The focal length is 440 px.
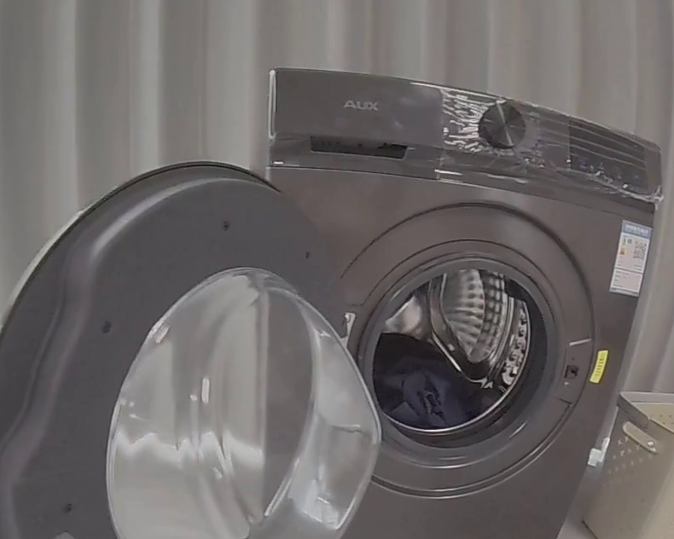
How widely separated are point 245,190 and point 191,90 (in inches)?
31.53

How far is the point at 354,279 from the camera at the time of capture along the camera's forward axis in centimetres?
59.9

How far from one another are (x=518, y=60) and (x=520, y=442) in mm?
981

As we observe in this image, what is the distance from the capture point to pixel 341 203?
57.8cm

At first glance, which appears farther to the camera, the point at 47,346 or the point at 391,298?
the point at 391,298

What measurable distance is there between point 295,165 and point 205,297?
11.30 inches

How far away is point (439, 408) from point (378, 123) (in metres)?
0.485

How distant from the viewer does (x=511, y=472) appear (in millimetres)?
679

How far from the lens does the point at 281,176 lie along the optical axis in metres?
0.563

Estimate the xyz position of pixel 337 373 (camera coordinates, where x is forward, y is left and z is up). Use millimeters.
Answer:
(435, -2, -102)

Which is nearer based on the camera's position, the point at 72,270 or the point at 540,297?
the point at 72,270

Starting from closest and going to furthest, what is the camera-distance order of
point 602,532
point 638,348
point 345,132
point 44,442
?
point 44,442
point 345,132
point 602,532
point 638,348

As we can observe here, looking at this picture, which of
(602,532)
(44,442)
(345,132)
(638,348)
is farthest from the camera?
(638,348)

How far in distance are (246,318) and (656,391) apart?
161.7cm

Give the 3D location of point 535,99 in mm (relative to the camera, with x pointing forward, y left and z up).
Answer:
(1196, -533, 477)

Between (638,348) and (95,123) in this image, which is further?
(638,348)

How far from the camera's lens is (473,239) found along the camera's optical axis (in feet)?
2.035

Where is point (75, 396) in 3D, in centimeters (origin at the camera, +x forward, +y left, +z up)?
(22.4, 15.4, -6.8)

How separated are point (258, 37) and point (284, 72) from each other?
1.784 feet

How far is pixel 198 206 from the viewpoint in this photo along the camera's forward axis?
31.3 cm

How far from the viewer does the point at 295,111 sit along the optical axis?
548mm

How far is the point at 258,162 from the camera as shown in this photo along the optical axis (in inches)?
40.15

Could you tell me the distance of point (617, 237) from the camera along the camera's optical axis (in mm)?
644
